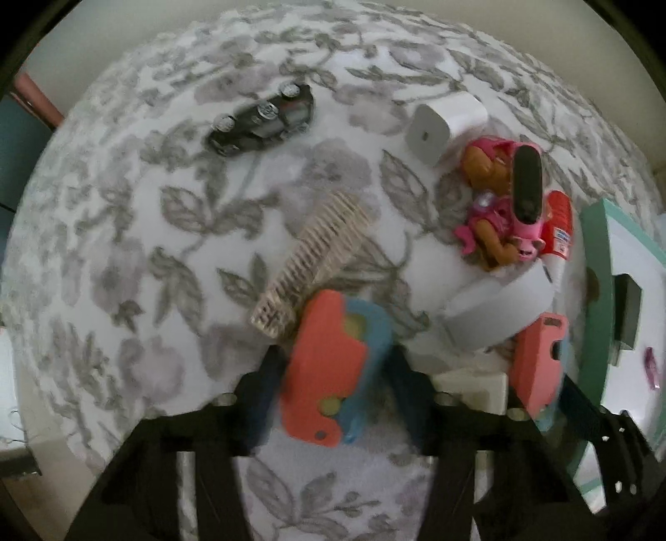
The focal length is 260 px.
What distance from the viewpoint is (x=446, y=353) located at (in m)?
0.123

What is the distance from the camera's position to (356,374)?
0.341ft

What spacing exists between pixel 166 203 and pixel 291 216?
96mm

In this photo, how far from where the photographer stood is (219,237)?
0.139 m

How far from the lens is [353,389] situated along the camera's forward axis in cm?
10.4

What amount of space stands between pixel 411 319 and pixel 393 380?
3.9 cm

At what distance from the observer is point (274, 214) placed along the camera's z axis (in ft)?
0.458

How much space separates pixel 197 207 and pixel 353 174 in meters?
0.101

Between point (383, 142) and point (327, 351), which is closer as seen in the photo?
point (327, 351)

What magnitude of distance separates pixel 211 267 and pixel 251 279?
0.090 feet

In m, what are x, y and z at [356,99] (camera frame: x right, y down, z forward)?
(0.018, -0.138, 0.152)

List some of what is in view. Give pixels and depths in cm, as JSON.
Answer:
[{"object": "patterned gold bar", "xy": [312, 258], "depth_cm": 12.2}, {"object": "white cube charger", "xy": [446, 121], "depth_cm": 10.1}, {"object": "black toy car", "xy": [262, 119], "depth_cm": 12.2}]

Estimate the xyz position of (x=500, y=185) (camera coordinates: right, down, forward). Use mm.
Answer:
(89, -54, 107)

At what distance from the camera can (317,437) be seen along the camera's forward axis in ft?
0.330

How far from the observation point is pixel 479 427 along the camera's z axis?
0.064 meters

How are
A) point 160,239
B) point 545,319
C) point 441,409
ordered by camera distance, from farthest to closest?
1. point 160,239
2. point 545,319
3. point 441,409

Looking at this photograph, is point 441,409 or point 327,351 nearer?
point 441,409

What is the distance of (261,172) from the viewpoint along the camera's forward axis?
145mm
